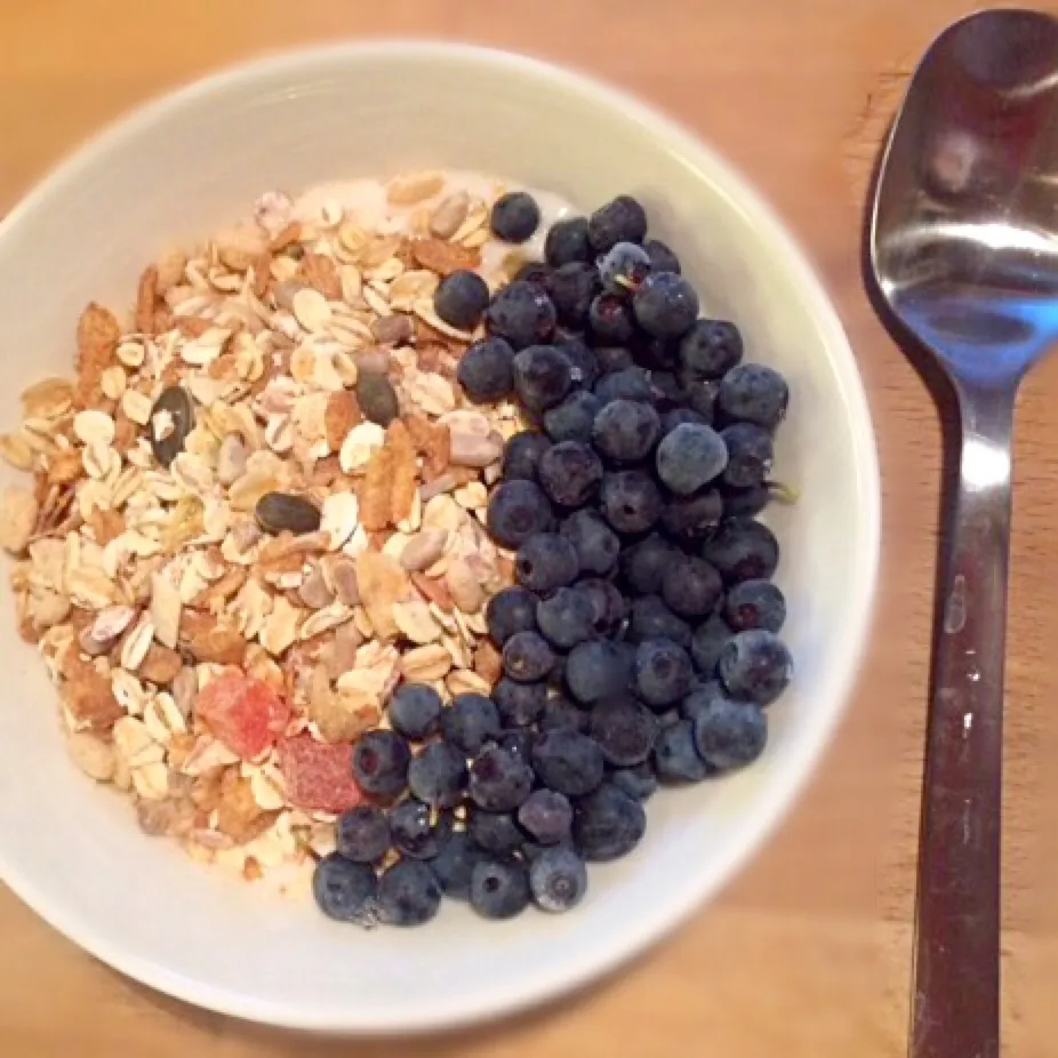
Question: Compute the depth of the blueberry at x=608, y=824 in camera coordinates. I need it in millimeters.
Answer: ~323 millimeters.

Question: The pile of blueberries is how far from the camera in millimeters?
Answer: ~332 millimeters.

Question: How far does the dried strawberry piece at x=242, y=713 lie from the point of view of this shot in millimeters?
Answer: ~335 millimeters.

